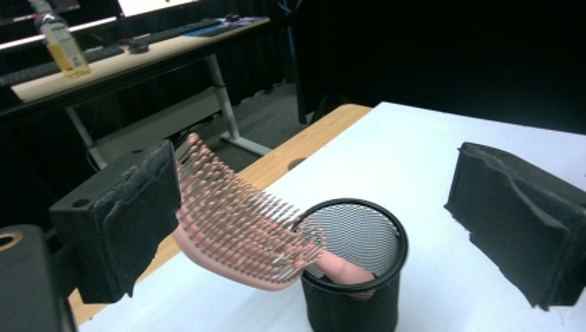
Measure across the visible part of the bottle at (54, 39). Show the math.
Physical size ≈ 7.6 cm
Edges: (46, 44), (68, 32)
Size in pixels = √((68 − 46)² + (44 − 32)²) = 25 px
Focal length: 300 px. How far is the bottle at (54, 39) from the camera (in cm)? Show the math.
Depth = focal length × physical size ÷ size in pixels = 300 × 7.6 ÷ 25 = 91.2 cm
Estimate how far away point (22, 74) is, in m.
1.085
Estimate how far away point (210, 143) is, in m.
2.057
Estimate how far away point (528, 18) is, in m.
0.867
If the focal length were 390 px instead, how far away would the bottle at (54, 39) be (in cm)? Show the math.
Depth = focal length × physical size ÷ size in pixels = 390 × 7.6 ÷ 25 = 118.6 cm
